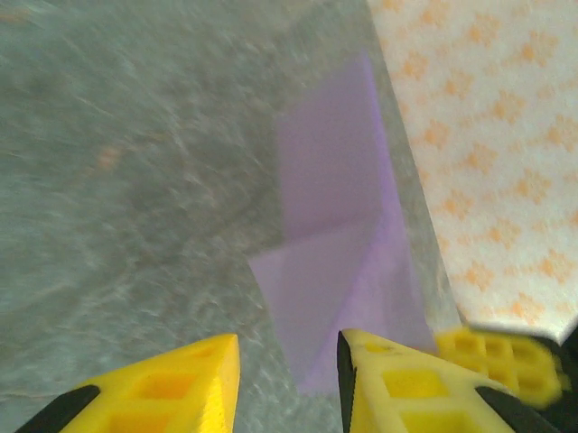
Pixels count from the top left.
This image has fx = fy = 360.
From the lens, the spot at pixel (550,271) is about 24 in away.
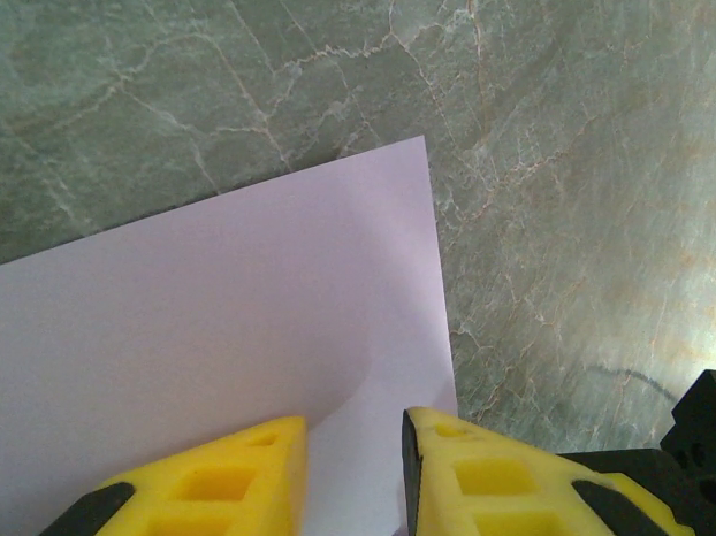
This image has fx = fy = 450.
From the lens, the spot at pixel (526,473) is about 3 in away.
